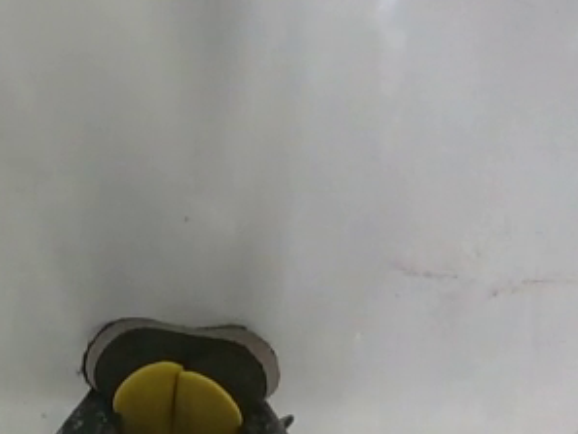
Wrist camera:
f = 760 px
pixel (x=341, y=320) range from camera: 14.3 cm
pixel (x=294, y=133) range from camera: 12.0 cm
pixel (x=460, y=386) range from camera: 16.0 cm
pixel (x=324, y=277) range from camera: 13.7 cm
